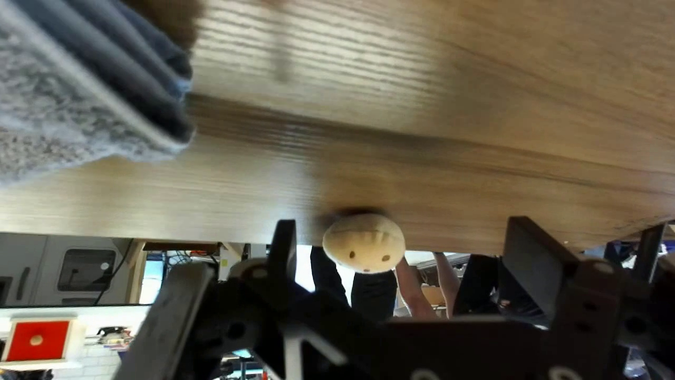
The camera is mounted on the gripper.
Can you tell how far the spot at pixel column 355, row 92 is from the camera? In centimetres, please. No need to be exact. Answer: 14 cm
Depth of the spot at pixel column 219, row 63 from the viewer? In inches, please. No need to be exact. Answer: 5 in
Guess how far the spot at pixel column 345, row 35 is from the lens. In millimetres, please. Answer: 115 mm
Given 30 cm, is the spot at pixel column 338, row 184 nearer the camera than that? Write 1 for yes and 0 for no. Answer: 1
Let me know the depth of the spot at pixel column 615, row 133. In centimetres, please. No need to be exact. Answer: 17 cm
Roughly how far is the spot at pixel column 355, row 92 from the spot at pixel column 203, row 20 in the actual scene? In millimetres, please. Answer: 54 mm
